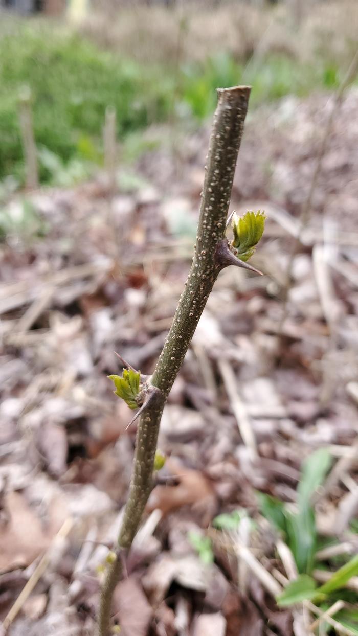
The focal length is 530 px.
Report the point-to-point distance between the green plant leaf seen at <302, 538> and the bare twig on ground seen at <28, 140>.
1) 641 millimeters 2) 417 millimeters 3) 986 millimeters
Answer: 1)
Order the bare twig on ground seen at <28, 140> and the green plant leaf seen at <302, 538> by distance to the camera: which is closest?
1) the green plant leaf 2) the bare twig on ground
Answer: 1)
